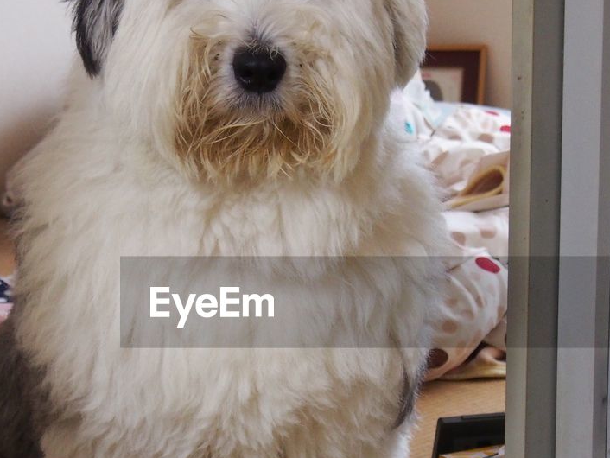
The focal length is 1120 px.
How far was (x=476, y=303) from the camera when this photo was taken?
2837 mm

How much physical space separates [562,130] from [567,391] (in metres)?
0.39

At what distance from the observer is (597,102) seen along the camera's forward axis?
1.59 metres

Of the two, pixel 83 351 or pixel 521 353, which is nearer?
pixel 83 351

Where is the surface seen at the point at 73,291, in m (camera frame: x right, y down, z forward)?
(-0.29, 0.08, 1.38)

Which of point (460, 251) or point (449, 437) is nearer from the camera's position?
point (449, 437)

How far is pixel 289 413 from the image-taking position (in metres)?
1.38

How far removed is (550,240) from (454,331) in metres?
1.15

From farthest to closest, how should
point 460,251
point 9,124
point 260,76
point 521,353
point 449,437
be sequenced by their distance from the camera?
point 9,124 > point 460,251 > point 449,437 > point 521,353 > point 260,76

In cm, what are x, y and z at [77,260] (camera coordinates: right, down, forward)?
(-28, 4, 138)

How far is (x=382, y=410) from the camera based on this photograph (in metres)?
1.48

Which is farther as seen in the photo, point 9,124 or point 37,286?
point 9,124

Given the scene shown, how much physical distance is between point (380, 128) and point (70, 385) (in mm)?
503

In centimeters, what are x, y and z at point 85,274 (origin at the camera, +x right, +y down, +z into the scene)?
(-27, 6, 137)

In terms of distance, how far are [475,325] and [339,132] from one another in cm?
160

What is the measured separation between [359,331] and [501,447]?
2.84ft

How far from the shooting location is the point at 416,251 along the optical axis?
147 cm

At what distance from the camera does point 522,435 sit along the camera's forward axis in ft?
5.45

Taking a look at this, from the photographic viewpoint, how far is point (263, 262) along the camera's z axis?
1367 mm

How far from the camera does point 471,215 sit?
10.6 ft

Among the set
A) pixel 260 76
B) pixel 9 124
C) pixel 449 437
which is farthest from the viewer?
pixel 9 124

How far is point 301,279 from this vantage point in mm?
1387

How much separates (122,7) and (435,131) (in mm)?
3039
